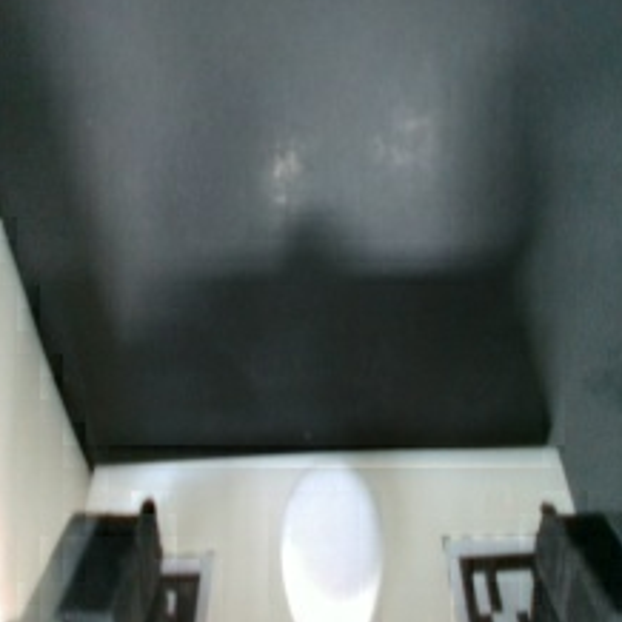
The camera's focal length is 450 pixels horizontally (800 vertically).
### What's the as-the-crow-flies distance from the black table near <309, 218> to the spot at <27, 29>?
That's roughly 4.8 centimeters.

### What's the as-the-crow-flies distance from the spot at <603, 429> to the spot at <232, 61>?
That's roughly 10.1 centimeters.

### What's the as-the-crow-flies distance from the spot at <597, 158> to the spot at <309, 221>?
That's roughly 5.2 centimeters.

